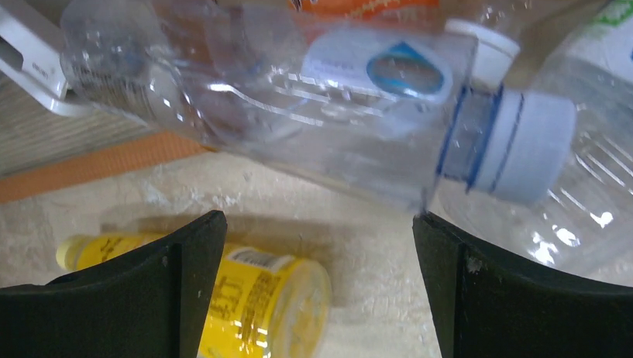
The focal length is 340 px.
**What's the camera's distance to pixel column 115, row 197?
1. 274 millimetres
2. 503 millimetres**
1.

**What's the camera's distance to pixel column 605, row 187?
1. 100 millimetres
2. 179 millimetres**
1.

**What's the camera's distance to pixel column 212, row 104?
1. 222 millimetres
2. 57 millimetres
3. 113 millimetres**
3.

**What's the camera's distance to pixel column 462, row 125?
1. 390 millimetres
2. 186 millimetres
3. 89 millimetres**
3.

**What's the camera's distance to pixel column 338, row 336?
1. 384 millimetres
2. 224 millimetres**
2.

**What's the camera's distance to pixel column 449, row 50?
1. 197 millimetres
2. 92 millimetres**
2.

